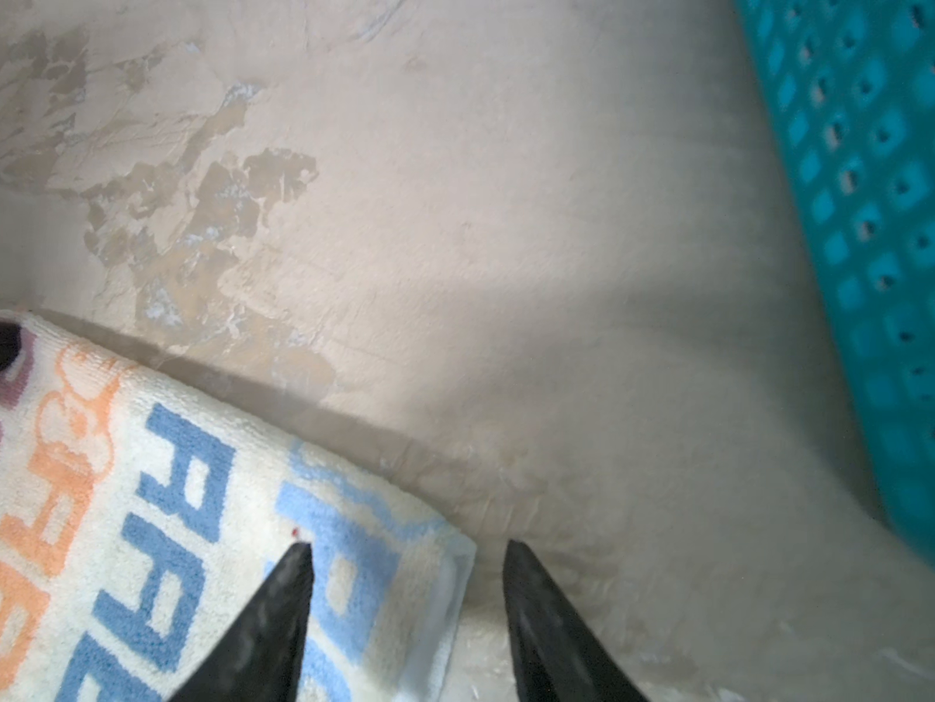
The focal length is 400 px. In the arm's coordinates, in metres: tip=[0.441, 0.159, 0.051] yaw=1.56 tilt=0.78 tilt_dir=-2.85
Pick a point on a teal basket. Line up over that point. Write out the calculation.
Teal basket: pixel (864, 69)
Going straight down, the gripper lands at: (424, 553)
Gap right in the image ≈ 0.100 m
Gap up in the image ≈ 0.094 m
Image right, in the arm's axes = (cos(yaw), sin(yaw)) = (cos(1.56), sin(1.56)) = (0.011, 1.000)
Image up, in the arm's axes = (-sin(yaw), cos(yaw)) = (-1.000, 0.011)
Move = gap right × image right + gap up × image up = 0.100 × (0.011, 1.000) + 0.094 × (-1.000, 0.011) = (-0.093, 0.101) m
Goal = tip + move = (0.441, 0.159) + (-0.093, 0.101) = (0.348, 0.260) m
Distance to move = √((-0.093)² + 0.101²) = 0.137 m
Lined up before the move (within 0.02 m)? 0.137 ≥ 0.02, so no
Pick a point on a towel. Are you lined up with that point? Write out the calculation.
Towel: pixel (89, 513)
Going straight down, the gripper lands at: (424, 553)
Gap right in the image ≈ -0.142 m
Gap up in the image ≈ 0.004 m
Image right, in the arm's axes = (cos(yaw), sin(yaw)) = (cos(1.56), sin(1.56)) = (0.011, 1.000)
Image up, in the arm's axes = (-sin(yaw), cos(yaw)) = (-1.000, 0.011)
Move = gap right × image right + gap up × image up = -0.142 × (0.011, 1.000) + 0.004 × (-1.000, 0.011) = (-0.006, -0.142) m
Goal = tip + move = (0.441, 0.159) + (-0.006, -0.142) = (0.435, 0.017) m
Distance to move = √((-0.006)² + (-0.142)²) = 0.142 m
Lined up (within 0.02 m)? 0.142 ≥ 0.02, so no
